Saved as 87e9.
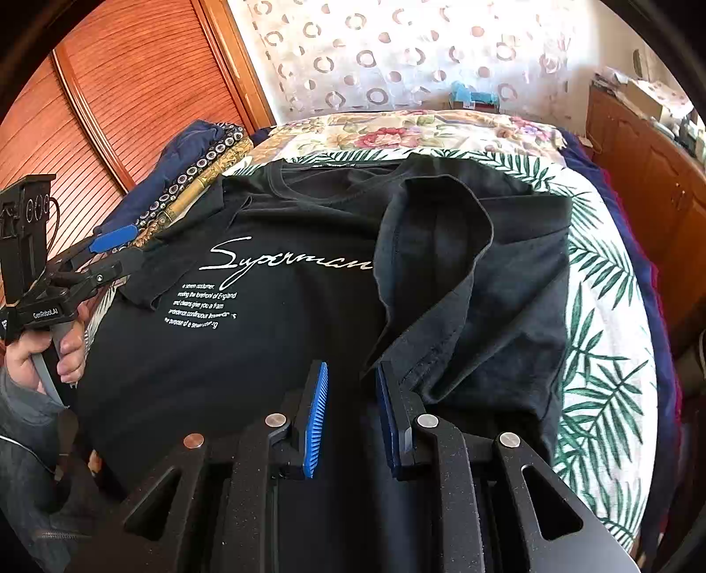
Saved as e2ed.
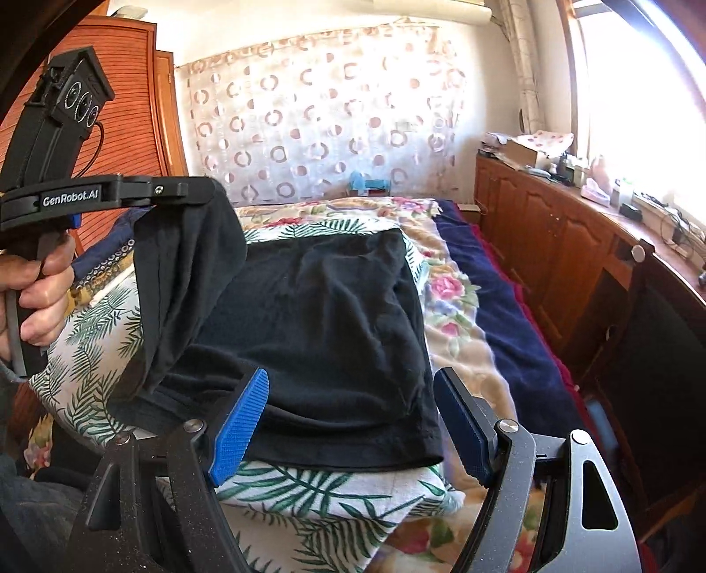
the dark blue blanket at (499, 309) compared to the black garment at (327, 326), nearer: The black garment.
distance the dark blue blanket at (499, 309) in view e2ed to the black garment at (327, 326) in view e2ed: 23.8 inches.
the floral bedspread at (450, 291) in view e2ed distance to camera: 29.8 inches.
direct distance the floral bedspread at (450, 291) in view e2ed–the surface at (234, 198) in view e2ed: 79.4 inches.
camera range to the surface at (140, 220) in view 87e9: 12.5 inches.
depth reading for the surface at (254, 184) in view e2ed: 79.7 inches.
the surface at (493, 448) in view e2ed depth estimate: 2.5 inches.
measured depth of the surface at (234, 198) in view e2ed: 82.2 inches.
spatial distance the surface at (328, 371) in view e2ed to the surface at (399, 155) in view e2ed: 80.9 inches.
